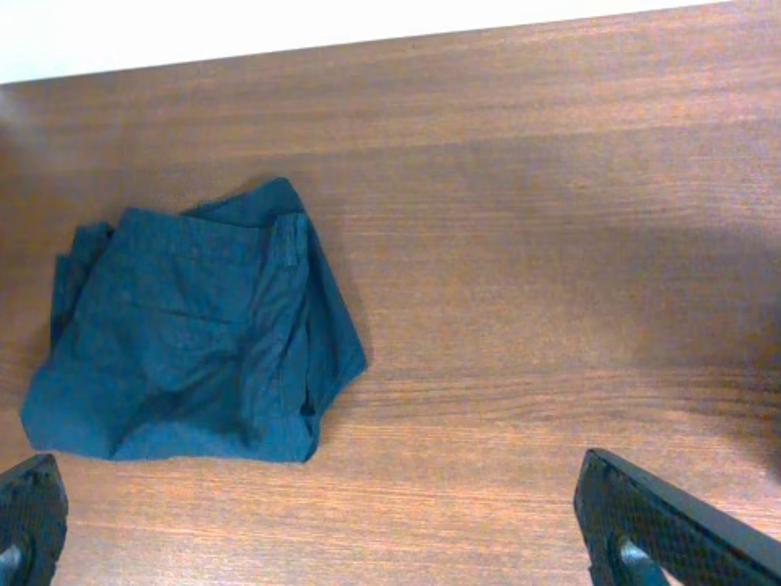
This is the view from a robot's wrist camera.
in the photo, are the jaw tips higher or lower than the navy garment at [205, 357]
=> In the photo, the jaw tips appear lower than the navy garment at [205, 357].
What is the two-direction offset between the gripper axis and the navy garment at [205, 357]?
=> You'd move 4.2 inches left and 7.4 inches down.
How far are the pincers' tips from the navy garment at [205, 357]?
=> Looks like 15.5 inches.
